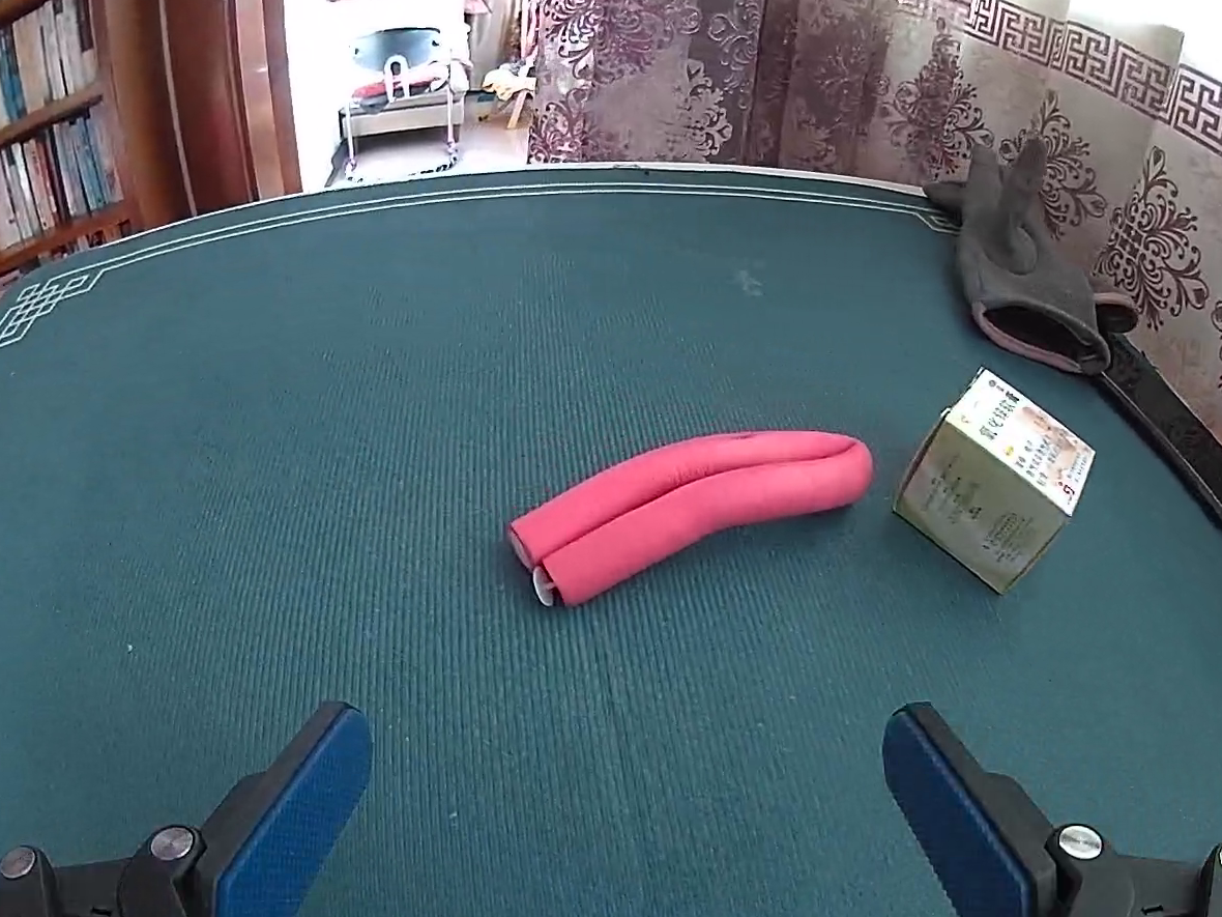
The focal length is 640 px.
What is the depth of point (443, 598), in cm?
17.4
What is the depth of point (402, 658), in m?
0.16
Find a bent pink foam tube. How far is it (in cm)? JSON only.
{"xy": [653, 504], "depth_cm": 17.5}
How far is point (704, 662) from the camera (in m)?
0.17
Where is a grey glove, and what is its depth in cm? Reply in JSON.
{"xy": [1033, 303], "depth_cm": 26.8}
